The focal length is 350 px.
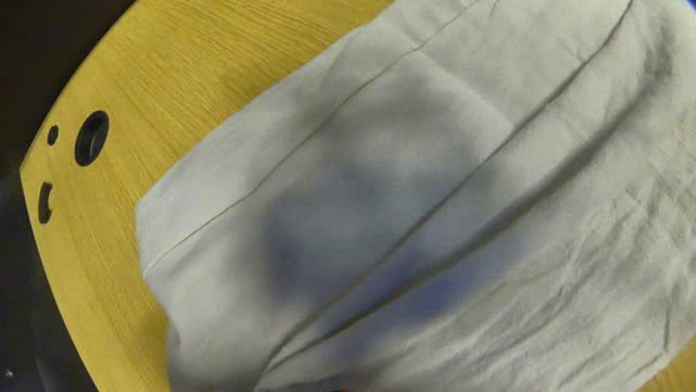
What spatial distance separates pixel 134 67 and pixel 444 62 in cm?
24.9

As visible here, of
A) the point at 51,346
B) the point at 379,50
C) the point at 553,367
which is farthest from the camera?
the point at 51,346

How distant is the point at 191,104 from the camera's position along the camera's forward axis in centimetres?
20.3

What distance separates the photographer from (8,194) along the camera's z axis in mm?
296

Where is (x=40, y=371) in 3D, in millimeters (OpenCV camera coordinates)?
(-462, 297, 307)

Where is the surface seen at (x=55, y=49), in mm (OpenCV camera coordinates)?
(-280, -194, 235)

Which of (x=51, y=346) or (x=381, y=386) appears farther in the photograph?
(x=51, y=346)

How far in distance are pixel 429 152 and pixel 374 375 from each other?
0.104m

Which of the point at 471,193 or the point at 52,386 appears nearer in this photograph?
the point at 471,193

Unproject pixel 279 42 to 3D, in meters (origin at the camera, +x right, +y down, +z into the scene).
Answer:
(-0.035, -0.106, 0.189)

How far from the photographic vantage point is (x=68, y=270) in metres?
0.220

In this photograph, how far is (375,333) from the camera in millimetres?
124

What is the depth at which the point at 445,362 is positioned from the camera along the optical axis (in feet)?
0.383

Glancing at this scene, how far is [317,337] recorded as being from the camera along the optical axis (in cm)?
13.0

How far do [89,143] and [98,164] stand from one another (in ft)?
0.120

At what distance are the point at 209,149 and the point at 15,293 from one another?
1.454 feet

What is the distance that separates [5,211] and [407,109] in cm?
49.8

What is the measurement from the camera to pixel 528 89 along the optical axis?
13.0 cm

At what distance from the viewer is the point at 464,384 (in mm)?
113

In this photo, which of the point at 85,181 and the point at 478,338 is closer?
the point at 478,338

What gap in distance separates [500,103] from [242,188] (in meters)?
0.123

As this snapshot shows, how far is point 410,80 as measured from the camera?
146 millimetres

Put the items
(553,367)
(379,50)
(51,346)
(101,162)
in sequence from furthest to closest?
(51,346)
(101,162)
(379,50)
(553,367)
